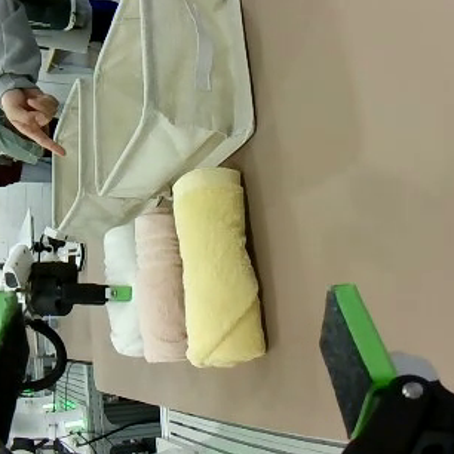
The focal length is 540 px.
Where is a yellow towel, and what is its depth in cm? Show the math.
Pixel: (223, 307)
Opposite edges: (209, 170), (227, 365)
Apparent size = √((227 − 209)² + (365 − 170)²) = 196 px
Physical size ≈ 20.9 cm
Distance from the camera = focal length × physical size ÷ apparent size = 540 × 20.9 ÷ 196 = 57.6 cm
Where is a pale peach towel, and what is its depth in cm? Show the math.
Pixel: (158, 291)
Opposite edges: (153, 210), (163, 361)
Apparent size = √((163 − 153)² + (361 − 210)²) = 151 px
Physical size ≈ 20.6 cm
Distance from the camera = focal length × physical size ÷ apparent size = 540 × 20.6 ÷ 151 = 73.7 cm
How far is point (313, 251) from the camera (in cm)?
48.1
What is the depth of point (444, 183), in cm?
34.2
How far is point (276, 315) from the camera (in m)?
0.528
